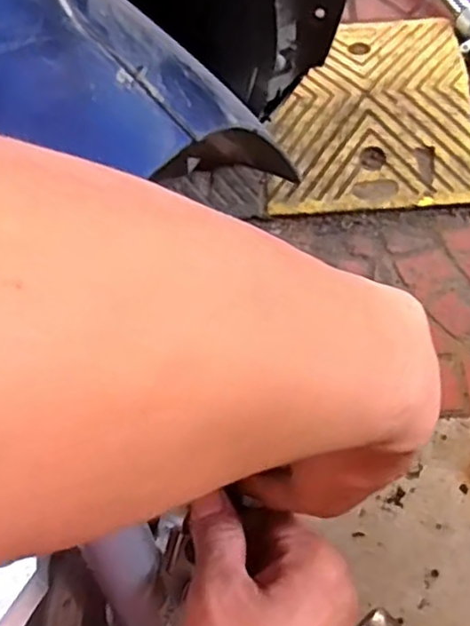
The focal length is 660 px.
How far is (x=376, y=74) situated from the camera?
814 mm

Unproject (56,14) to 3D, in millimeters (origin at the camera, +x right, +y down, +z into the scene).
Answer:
(-48, -80, 191)

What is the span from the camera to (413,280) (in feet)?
2.29

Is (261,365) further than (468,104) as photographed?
No

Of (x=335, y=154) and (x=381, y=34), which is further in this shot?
(x=381, y=34)

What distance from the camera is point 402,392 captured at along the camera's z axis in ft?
0.70

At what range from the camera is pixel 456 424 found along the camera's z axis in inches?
24.39

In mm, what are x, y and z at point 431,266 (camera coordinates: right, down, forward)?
(212, -49, 709)

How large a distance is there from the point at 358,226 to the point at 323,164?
84 millimetres

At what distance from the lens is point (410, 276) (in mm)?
700

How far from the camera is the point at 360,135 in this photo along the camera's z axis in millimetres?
779

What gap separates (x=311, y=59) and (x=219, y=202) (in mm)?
374

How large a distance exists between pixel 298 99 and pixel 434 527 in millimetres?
510

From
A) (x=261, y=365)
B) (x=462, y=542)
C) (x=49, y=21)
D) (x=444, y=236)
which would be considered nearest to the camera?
(x=261, y=365)

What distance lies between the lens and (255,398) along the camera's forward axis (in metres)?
0.15

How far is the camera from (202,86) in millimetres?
262

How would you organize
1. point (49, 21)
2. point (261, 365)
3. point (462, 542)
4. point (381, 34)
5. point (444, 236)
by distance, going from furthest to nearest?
point (381, 34), point (444, 236), point (462, 542), point (49, 21), point (261, 365)

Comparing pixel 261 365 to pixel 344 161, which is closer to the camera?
pixel 261 365

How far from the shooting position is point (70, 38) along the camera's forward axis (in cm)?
19.6

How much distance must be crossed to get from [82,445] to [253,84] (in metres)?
0.29

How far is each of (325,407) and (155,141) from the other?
0.10 meters

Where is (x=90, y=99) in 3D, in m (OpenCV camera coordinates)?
(-0.042, -0.061, 0.202)

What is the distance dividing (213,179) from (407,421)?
0.59m
